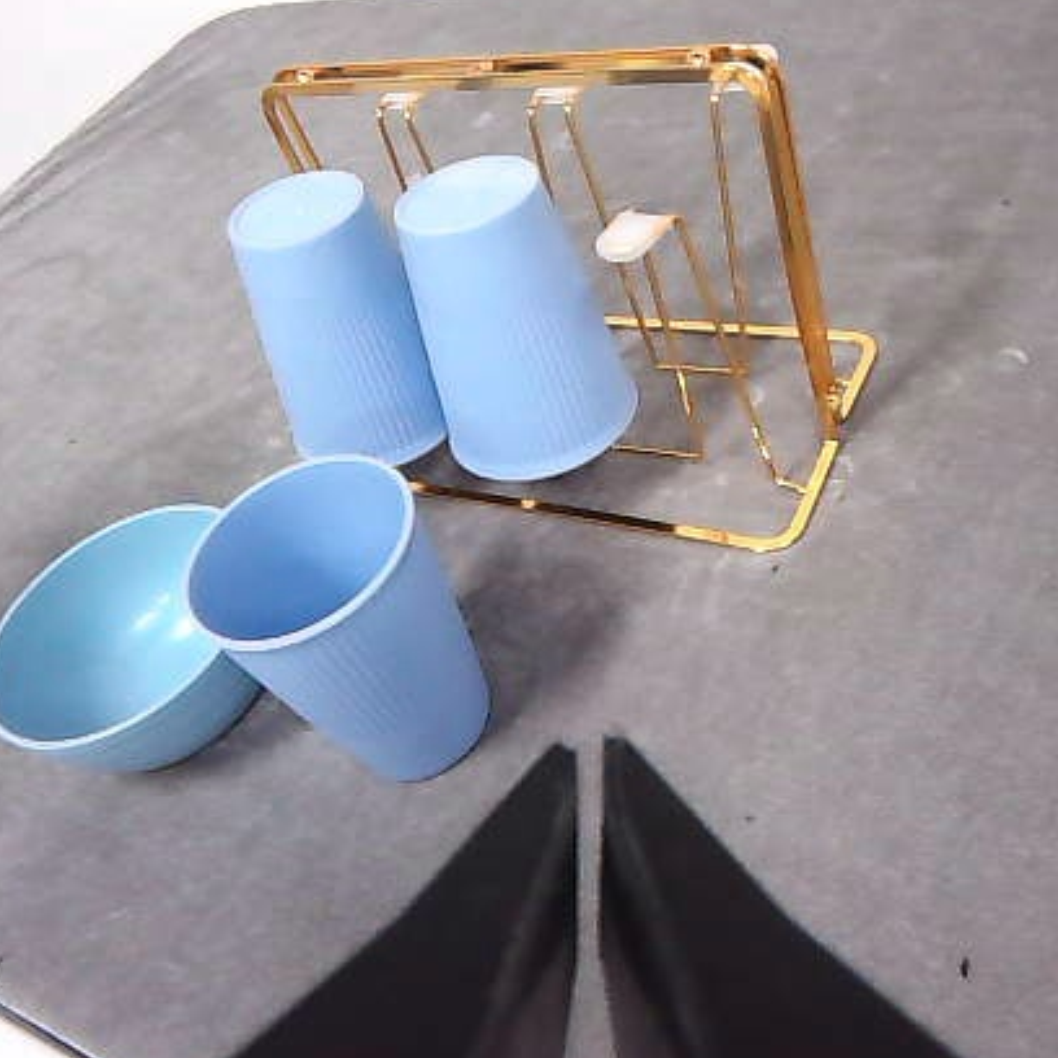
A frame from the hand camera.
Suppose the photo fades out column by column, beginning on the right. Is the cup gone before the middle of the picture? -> No
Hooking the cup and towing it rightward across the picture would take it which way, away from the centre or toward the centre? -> Toward the centre
